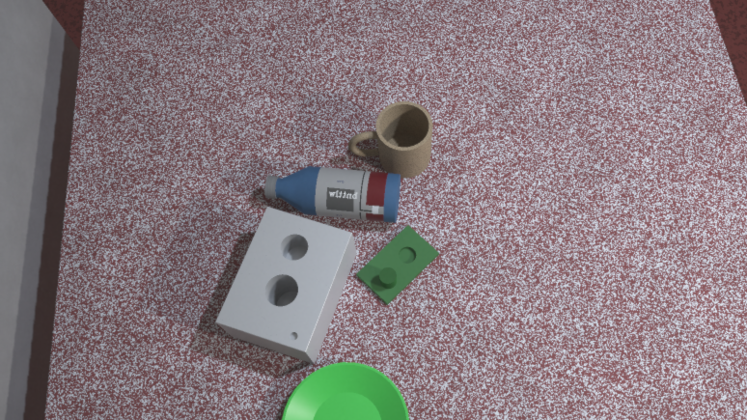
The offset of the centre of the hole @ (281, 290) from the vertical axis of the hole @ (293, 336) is 5.7 centimeters.
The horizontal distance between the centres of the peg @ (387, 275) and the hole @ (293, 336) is 13.5 centimeters.
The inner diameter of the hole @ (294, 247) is 3.4 centimeters.
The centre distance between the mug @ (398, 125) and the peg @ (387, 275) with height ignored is 18.7 centimeters.
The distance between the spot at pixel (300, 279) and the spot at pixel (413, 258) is 15.9 centimeters.
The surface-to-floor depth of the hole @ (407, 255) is 0.6 centimeters.
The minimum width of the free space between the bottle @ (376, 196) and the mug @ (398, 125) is 1.4 centimeters.
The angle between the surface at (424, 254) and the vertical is 90°.
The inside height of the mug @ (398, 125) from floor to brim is 7.7 centimeters.
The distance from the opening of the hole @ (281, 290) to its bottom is 6.9 centimeters.
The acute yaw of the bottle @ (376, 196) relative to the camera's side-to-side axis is 7°.
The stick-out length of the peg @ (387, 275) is 2.2 centimeters.
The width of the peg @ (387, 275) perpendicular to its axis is 2.1 centimeters.
